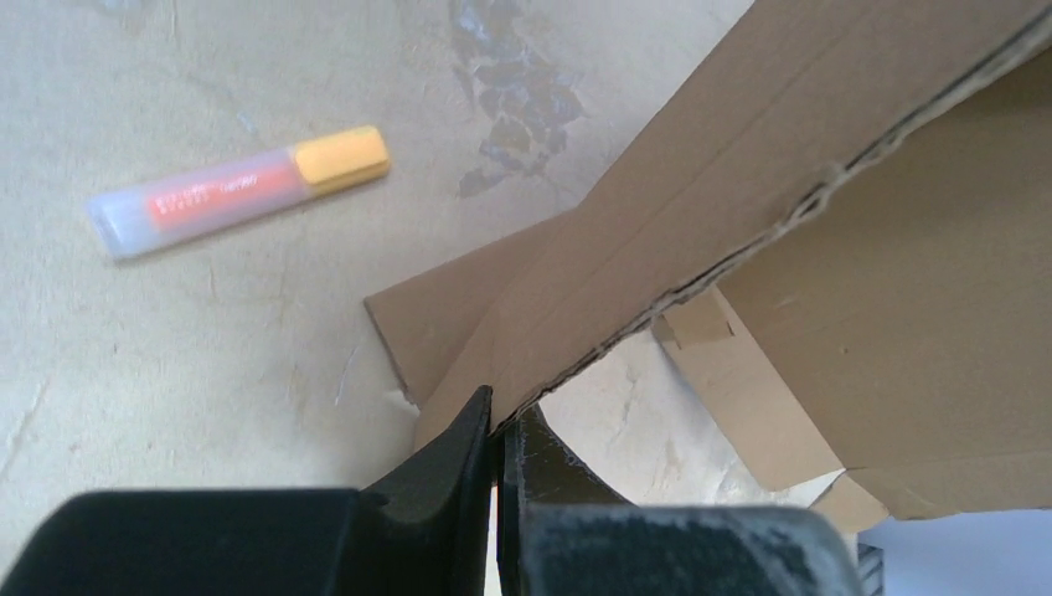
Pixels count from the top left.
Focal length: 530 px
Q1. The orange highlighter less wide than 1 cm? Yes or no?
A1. no

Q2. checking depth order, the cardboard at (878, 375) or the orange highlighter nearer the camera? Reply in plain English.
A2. The orange highlighter is closest.

